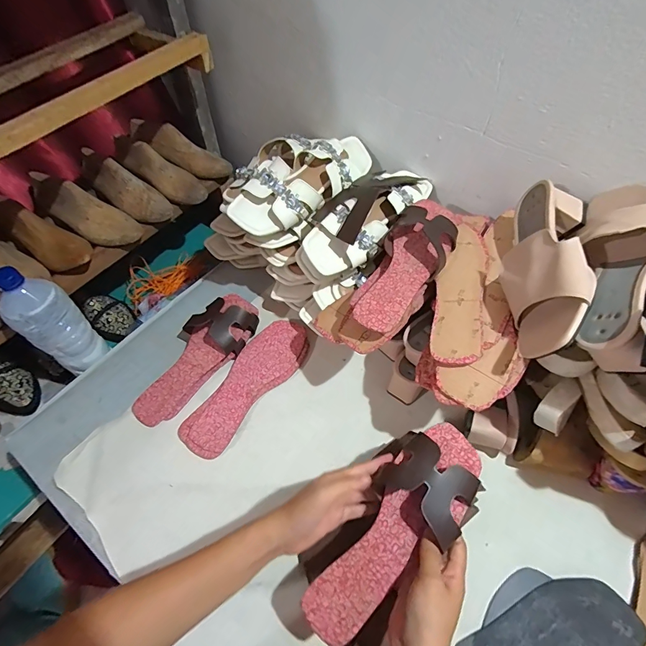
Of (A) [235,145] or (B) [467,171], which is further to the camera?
(A) [235,145]

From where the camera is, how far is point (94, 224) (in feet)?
2.345

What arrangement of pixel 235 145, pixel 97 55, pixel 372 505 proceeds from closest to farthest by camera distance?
pixel 372 505 < pixel 97 55 < pixel 235 145

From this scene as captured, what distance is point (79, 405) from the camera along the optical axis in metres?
0.586

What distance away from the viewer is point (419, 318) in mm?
527

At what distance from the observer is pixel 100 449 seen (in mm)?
547

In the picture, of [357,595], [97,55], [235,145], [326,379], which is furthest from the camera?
[235,145]

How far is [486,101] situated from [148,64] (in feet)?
1.689

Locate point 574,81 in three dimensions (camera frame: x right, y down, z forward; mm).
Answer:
(287, -275, 432)

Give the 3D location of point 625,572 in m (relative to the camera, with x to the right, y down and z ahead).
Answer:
(0.369, 0.304, 0.462)

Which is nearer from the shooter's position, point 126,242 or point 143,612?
point 143,612

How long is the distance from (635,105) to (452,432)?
16.04 inches

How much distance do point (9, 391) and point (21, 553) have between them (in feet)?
1.809

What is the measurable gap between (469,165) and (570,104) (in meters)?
0.144

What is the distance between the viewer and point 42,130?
0.516 metres

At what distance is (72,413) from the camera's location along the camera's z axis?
57.9 centimetres

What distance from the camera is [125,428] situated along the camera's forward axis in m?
0.564

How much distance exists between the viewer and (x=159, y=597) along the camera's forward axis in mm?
320

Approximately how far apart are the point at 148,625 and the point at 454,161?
66.4 centimetres

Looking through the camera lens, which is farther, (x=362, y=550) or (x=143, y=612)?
(x=362, y=550)

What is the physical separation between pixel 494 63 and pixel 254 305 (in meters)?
0.502

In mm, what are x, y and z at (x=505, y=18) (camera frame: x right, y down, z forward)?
(207, -346, 432)

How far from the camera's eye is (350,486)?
37.7 cm
